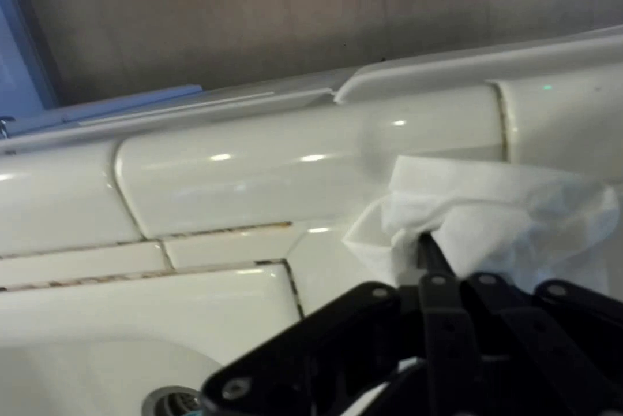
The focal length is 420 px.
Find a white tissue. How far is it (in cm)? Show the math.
Position in the image: (517, 220)
Endpoints: (359, 218), (609, 234)
Size in the image = sqrt((609 - 359)^2 + (234 - 218)^2) = 251 px
Real size ≈ 9.4 cm
Distance = focal length * real size / size in the image = 420 * 9.4 / 251 = 15.7 cm
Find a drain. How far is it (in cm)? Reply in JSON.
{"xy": [171, 400], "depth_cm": 53.5}
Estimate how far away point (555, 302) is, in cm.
11.6
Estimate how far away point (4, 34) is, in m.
1.008
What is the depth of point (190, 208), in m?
0.179
